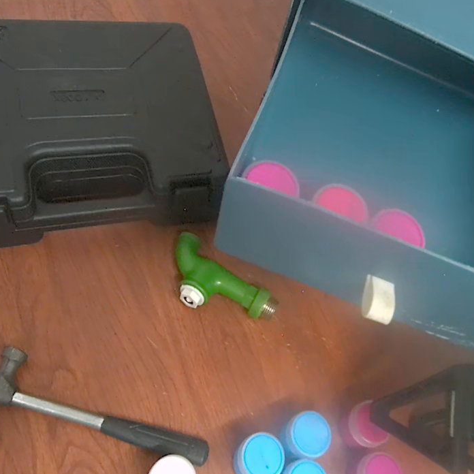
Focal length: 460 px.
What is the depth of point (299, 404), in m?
0.40
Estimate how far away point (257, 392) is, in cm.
39.0
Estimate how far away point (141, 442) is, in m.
0.34
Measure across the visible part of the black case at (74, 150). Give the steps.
True size ≈ 18.5 cm
Edge pixels: (73, 22), (75, 227)
Size in the image = √((75 - 73)² + (227 - 22)²) = 205 px
